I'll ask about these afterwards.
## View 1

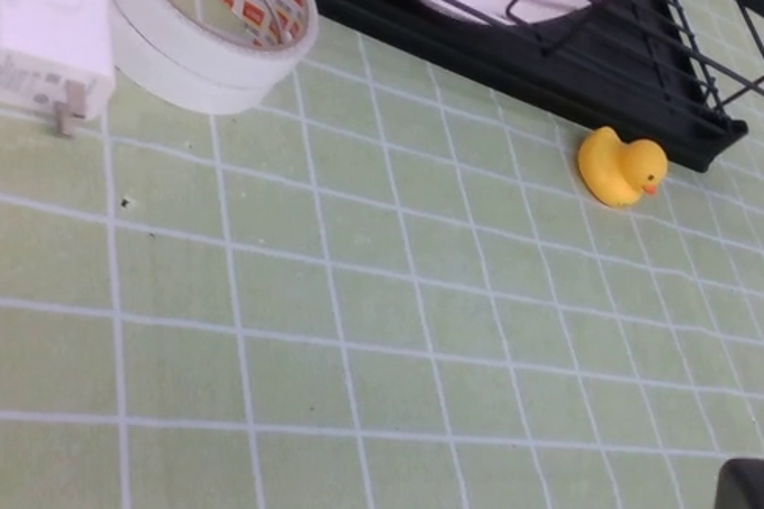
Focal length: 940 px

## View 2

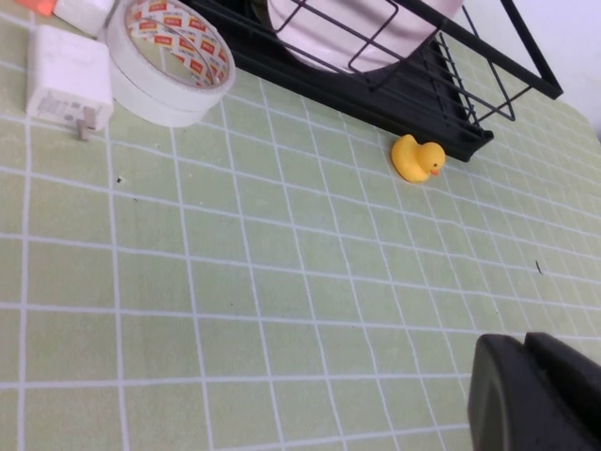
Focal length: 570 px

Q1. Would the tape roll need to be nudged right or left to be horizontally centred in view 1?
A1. right

